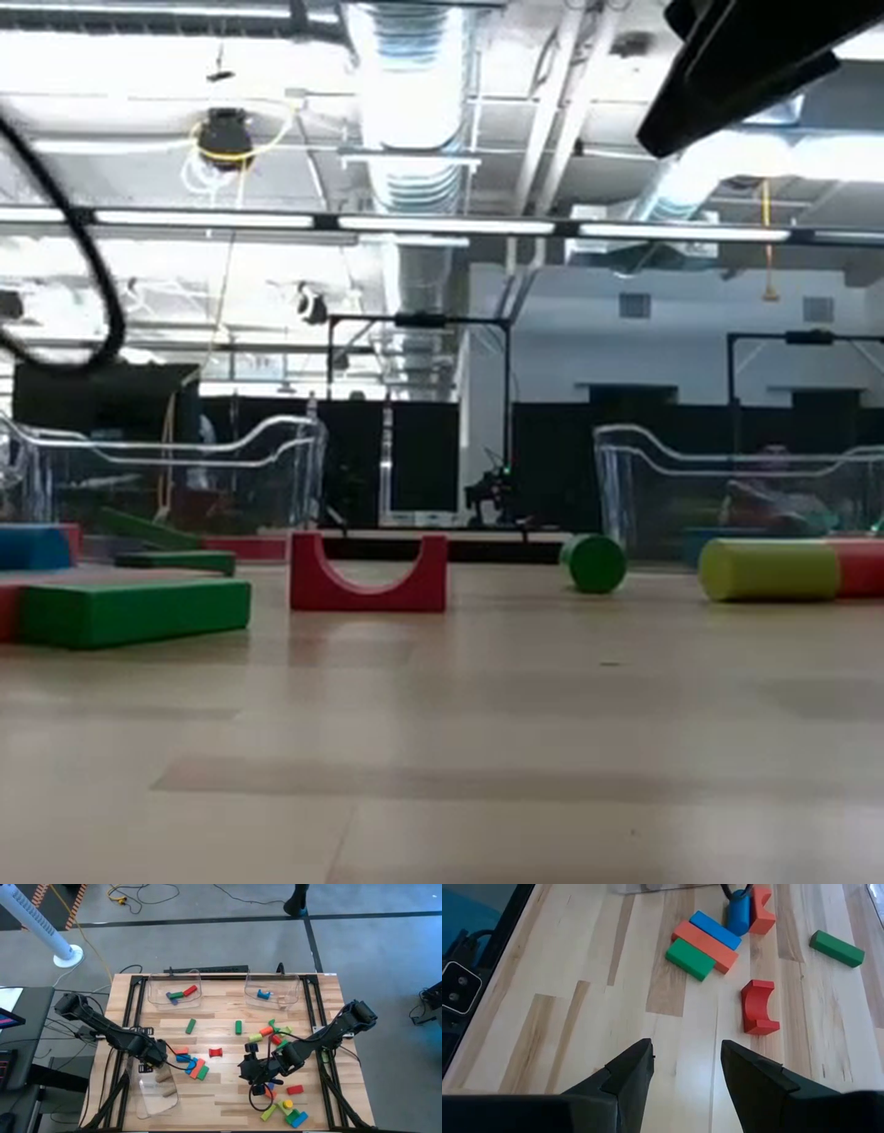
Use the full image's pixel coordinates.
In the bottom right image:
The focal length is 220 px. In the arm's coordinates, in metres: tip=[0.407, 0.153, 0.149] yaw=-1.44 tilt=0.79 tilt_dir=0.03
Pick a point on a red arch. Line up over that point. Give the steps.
Red arch: at (758, 1007)
Going straight down, the gripper lands at: (663, 1082)
Error right in the image ≈ 0.117 m
Error up in the image ≈ 0.087 m
Image right, in the arm's axes = (cos(yaw), sin(yaw)) = (cos(-1.44), sin(-1.44)) = (0.130, -0.991)
Image up, in the arm's axes = (-sin(yaw), cos(yaw)) = (0.991, 0.130)
Move = error right × image right + error up × image up = 0.117 × (0.130, -0.991) + 0.087 × (0.991, 0.130) = (0.101, -0.105) m
New position = tip + move = (0.407, 0.153) + (0.101, -0.105) = (0.508, 0.048) m
Distance to move = √(0.101² + (-0.105)²) = 0.146 m
Already lined up (within 0.02 m)? 0.146 ≥ 0.02, so no
